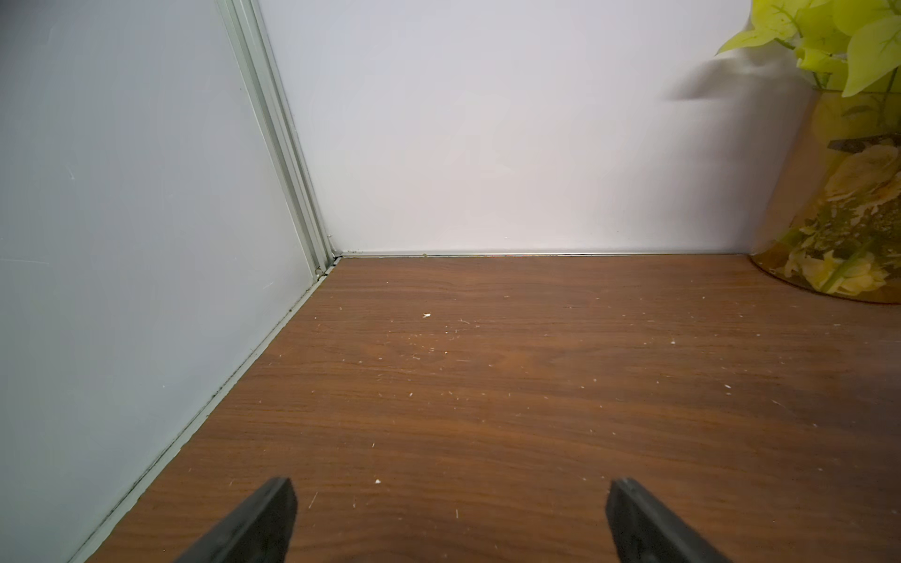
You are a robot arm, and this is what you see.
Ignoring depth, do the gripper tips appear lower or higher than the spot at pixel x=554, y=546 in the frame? higher
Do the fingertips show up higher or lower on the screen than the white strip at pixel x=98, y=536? higher
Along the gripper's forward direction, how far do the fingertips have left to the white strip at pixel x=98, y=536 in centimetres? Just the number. 6.1
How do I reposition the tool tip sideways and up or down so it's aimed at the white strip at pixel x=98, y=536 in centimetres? left: 23.8; down: 13.5
